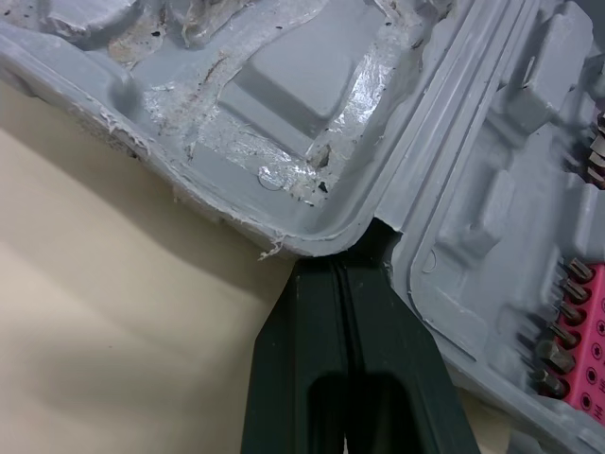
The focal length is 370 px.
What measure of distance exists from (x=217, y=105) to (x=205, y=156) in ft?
0.05

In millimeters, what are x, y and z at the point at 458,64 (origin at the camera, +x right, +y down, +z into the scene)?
(47, -48, 110)

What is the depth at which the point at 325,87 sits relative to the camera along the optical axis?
104 millimetres

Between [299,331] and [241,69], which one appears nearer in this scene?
[299,331]

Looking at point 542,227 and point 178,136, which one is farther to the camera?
point 542,227

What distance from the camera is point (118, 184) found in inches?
3.67

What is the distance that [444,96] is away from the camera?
10.3 centimetres

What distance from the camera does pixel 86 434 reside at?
0.08 meters

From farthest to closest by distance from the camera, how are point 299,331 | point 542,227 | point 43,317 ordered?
1. point 542,227
2. point 43,317
3. point 299,331

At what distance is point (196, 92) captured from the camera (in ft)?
0.31

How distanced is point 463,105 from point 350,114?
32mm

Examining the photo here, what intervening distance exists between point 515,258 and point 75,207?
12.5cm

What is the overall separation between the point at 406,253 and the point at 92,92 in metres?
0.07

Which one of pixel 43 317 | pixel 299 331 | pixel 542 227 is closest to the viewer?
pixel 299 331

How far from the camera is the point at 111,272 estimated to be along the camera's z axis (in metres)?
0.09

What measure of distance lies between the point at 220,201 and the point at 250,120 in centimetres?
3.2

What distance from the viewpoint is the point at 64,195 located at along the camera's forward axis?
90 mm

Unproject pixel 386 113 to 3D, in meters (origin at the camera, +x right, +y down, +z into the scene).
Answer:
(0.023, -0.031, 0.101)

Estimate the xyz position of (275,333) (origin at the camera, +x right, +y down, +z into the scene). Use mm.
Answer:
(-4, 19, 67)

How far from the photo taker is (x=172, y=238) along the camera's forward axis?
0.10m

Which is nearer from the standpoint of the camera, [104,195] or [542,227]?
[104,195]

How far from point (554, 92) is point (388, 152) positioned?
77mm

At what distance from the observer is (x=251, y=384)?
0.06m
